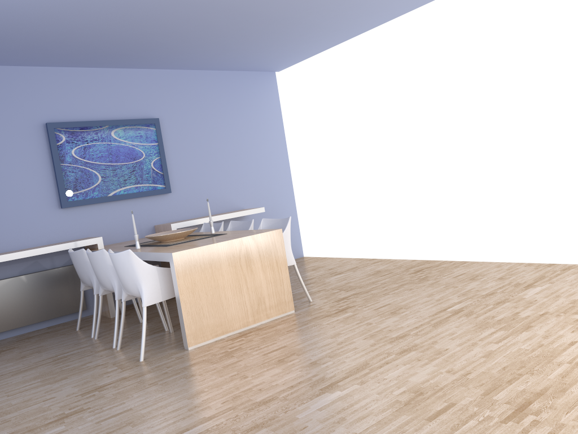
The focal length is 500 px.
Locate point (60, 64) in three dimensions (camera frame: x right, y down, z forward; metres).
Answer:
(-2.42, -1.61, 5.31)

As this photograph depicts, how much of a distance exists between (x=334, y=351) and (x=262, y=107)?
4.59 m

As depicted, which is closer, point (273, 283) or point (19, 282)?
point (273, 283)

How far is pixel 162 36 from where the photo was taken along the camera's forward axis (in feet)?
16.1

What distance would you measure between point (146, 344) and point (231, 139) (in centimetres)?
342

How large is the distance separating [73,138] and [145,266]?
248 cm

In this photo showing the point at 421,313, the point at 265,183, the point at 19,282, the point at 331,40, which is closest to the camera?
the point at 421,313

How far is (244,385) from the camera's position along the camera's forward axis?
2811 mm

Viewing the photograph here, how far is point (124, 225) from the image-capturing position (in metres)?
5.74

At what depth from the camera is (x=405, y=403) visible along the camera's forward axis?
7.52ft

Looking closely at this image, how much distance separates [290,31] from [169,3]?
1624 millimetres

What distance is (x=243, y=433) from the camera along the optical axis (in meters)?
2.25

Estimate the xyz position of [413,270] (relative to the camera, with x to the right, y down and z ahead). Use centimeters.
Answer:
(129, 55, 518)

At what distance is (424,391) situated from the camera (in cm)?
238

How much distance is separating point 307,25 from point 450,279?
2974mm

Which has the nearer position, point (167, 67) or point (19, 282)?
point (19, 282)

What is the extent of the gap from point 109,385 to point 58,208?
278 centimetres

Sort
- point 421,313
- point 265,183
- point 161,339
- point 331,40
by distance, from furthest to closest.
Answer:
point 265,183 > point 331,40 > point 161,339 > point 421,313

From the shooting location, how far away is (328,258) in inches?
268

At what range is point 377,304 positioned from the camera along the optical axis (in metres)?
4.06

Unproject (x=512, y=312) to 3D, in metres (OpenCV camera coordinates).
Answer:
(1.49, 0.64, 3.34)

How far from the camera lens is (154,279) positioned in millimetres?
3656
